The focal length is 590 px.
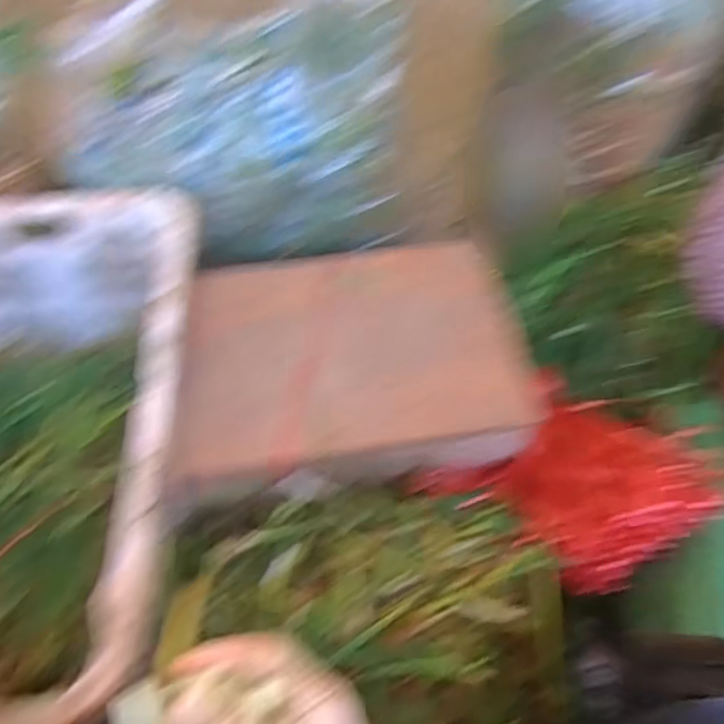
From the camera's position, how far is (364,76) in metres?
0.886

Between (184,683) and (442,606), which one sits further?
(442,606)

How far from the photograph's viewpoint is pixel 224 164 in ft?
3.034

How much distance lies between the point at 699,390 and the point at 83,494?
0.845 meters

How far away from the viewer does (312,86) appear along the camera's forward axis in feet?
2.967

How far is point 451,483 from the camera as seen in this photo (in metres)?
0.809

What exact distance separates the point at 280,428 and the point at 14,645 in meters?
0.371

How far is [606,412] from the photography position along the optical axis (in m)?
0.872

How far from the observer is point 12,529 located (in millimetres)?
732

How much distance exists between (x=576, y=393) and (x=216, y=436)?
0.562 metres

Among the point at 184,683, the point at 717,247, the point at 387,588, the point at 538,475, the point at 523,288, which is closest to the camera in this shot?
the point at 184,683

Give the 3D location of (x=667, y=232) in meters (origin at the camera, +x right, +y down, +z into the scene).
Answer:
(0.448, -0.189, 0.863)

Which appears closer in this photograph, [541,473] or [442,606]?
[442,606]

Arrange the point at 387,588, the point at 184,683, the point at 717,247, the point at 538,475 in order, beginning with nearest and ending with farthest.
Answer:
the point at 184,683, the point at 717,247, the point at 387,588, the point at 538,475

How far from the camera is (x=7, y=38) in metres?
0.864

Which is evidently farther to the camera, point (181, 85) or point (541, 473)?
point (181, 85)

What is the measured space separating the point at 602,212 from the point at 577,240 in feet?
0.206

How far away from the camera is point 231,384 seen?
0.752 metres

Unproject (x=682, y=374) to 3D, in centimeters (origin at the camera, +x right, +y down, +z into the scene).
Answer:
(45.1, 1.8, 83.0)

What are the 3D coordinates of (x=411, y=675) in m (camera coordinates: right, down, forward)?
(0.048, 0.304, 0.572)

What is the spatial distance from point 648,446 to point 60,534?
0.758 meters

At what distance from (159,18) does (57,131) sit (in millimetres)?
244

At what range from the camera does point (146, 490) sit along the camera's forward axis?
24.30 inches
